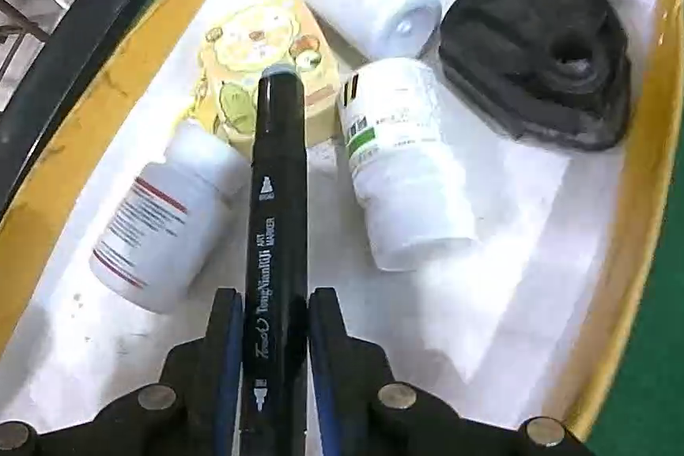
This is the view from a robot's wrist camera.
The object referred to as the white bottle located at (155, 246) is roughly 6.0 centimeters long.
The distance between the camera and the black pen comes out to 10.9 centimeters.
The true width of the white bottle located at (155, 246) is 3.3 centimeters.
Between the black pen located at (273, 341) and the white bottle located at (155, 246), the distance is 5.6 centimeters.
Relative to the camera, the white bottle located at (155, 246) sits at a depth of 14.8 centimeters.
